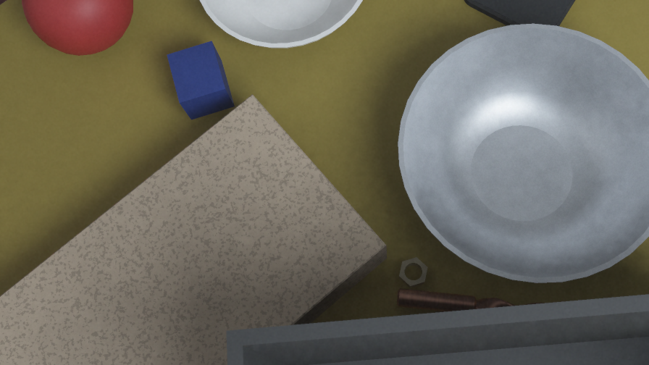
The depth of the surface at column 641, row 279 is 473 millimetres.
The block at column 200, row 80 lies at roughly 501 millimetres from the camera.
Measured from the camera, the nut at column 415, row 263 is 479 millimetres away.
The camera is separated from the surface at column 240, row 198 by 465 millimetres.
